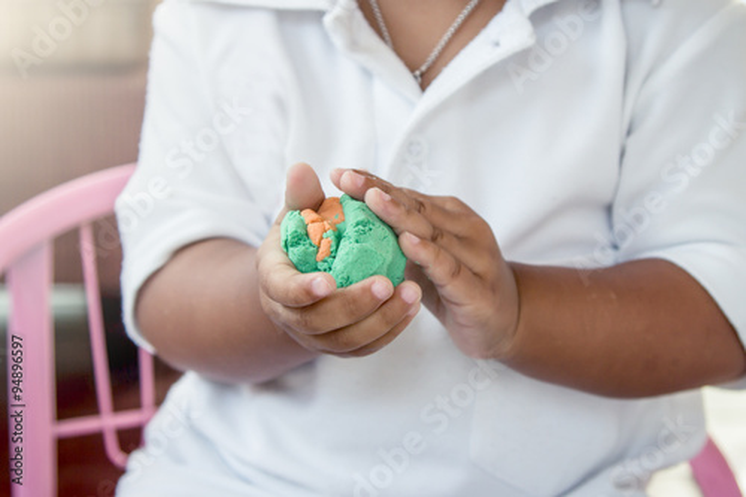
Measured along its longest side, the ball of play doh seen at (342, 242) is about 5.2 cm.
